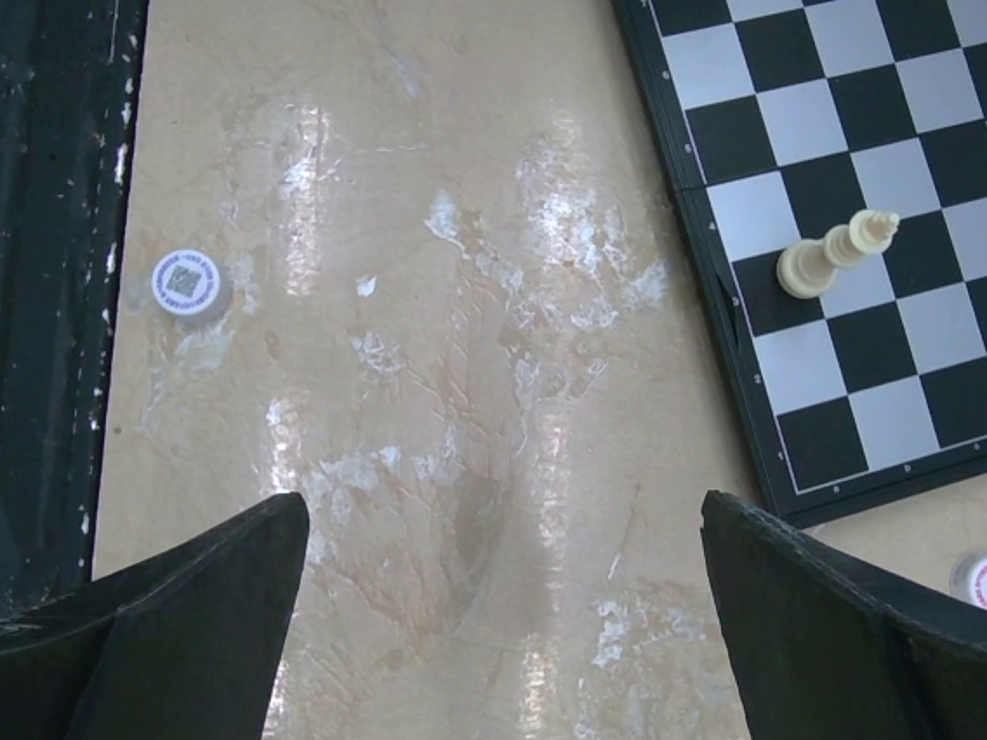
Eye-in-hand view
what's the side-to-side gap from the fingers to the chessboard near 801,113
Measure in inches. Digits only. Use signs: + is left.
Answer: -5.3
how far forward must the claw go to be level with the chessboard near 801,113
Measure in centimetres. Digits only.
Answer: 22.8
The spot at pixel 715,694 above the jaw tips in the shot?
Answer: No
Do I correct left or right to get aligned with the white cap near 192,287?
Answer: left
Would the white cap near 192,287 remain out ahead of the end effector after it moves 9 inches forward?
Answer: No
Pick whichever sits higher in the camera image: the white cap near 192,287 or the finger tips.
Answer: The white cap near 192,287
